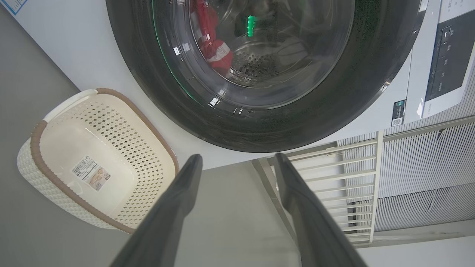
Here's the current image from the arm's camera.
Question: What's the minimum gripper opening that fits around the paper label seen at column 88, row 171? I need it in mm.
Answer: 52mm

